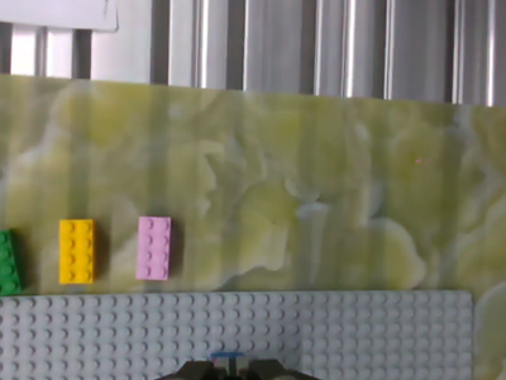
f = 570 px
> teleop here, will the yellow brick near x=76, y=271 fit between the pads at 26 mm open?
Yes.
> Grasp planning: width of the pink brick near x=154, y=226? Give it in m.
0.015
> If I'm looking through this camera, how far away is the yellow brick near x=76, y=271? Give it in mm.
283
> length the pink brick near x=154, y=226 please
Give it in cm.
3.1
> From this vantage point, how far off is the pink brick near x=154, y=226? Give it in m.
0.287
